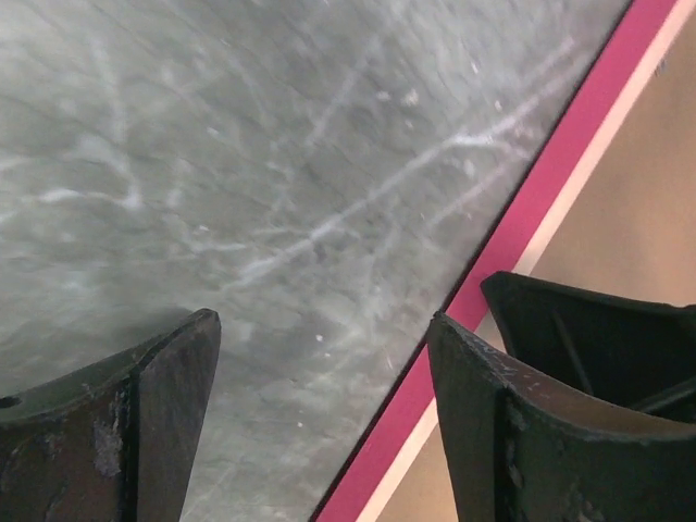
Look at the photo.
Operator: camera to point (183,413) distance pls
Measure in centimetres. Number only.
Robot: 11.5
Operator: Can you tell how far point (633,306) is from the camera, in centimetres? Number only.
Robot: 16.2
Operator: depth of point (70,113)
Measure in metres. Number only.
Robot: 0.121
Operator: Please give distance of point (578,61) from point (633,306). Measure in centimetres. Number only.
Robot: 12.4
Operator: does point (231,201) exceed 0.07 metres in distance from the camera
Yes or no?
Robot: yes
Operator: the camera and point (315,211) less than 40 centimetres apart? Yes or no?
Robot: yes
